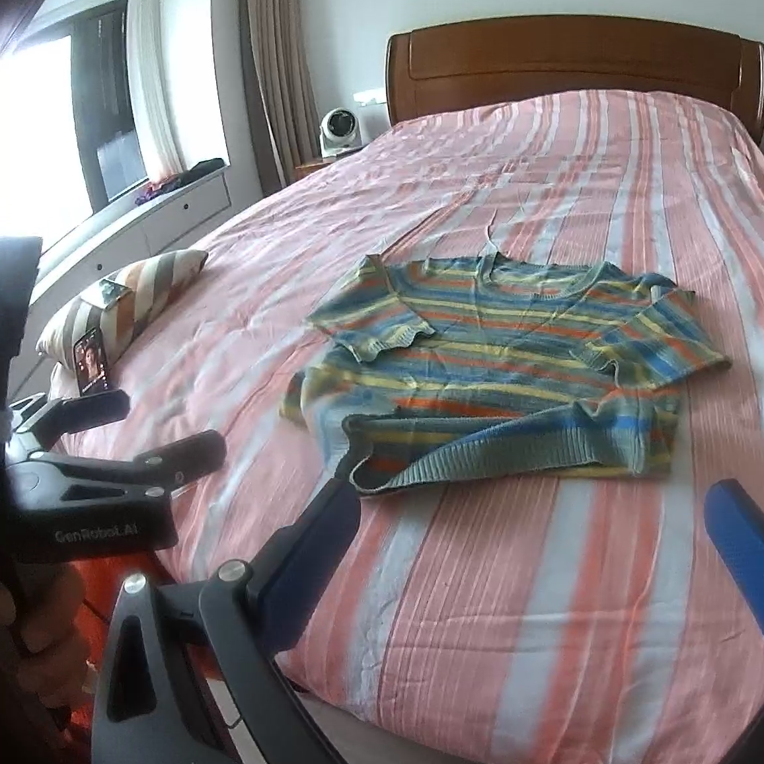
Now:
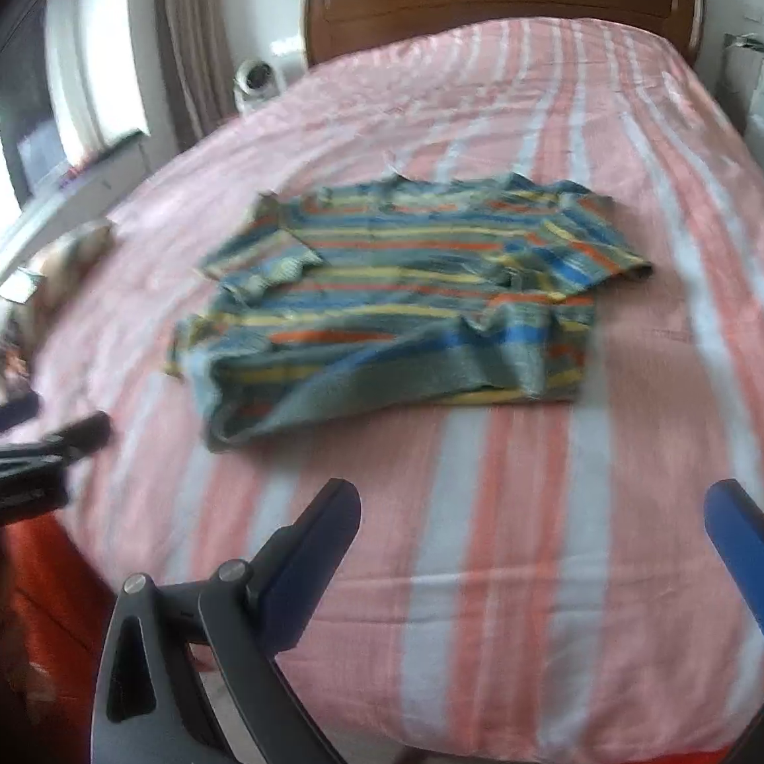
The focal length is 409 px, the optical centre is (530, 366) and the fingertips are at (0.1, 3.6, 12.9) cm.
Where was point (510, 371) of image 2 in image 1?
[618, 453]
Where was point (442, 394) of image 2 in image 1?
[559, 468]
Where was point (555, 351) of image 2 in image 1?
[653, 437]
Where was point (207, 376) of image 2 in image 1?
[340, 431]
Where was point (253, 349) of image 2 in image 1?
[380, 410]
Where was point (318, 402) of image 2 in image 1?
[450, 467]
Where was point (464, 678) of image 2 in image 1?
[559, 699]
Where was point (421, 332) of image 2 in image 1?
[543, 414]
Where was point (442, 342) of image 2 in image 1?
[561, 424]
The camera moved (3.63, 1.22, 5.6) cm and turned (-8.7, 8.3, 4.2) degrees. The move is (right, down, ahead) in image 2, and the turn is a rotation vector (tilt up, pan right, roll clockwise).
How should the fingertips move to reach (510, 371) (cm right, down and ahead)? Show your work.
Same point in image 1: (618, 453)
Lens distortion: small
Without the rotation = (618, 453) rotated by (8.7, -8.3, -4.2) degrees = (560, 384)
Disparity in x = 560 − 510 = 50 px
Pixels from centre = 560 − 530 = 30 px
Depth = (focal length × move right − pixels from centre × move ahead) ÷ disparity = (409 × 3.63 − 30 × 5.6) ÷ 50 = (1484.67 − 168) ÷ 50 = 1316.67 ÷ 50 = 26.3 cm
Right of the camera = (x − centre x) × depth ÷ focal length = (510 − 530) × 26.3 ÷ 409 = -1.3 cm
Down from the camera = (y − centre y) × depth ÷ focal length = (371 − 366) × 26.3 ÷ 409 = 0.3 cm
Offset = (right, down, depth) − fingertips = (-1.3, 0.3, 26.3) − (0.1, 3.6, 12.9) = (-1.4, -3.3, 13.4) cm
Between the fingers? no
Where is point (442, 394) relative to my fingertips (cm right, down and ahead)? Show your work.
Same point in image 1: (559, 468)
Lens distortion: small
Without the rotation = (559, 468) rotated by (8.7, -8.3, -4.2) degrees = (505, 404)
Disparity in x = 505 − 442 = 63 px
Pixels from centre = 505 − 530 = -25 px
Depth = (focal length × move right − pixels from centre × move ahead) ÷ disparity = (409 × 3.63 − (-25) × 5.6) ÷ 63 = (1484.67 − (-140)) ÷ 63 = 1624.67 ÷ 63 = 25.8 cm
Right of the camera = (x − centre x) × depth ÷ focal length = (442 − 530) × 25.8 ÷ 409 = -5.6 cm
Down from the camera = (y − centre y) × depth ÷ focal length = (394 − 366) × 25.8 ÷ 409 = 1.8 cm
Offset = (right, down, depth) − fingertips = (-5.6, 1.8, 25.8) − (0.1, 3.6, 12.9) = (-5.7, -1.8, 12.9) cm
Between the fingers? no
